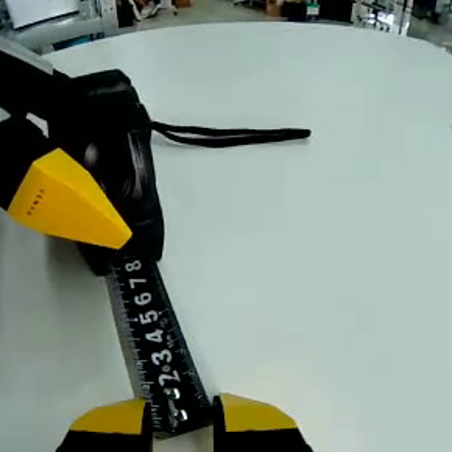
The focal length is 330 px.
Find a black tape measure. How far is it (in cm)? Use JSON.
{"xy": [161, 365], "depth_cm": 12.1}
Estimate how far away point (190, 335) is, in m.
0.143
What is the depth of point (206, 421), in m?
0.108
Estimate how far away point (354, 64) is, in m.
0.385
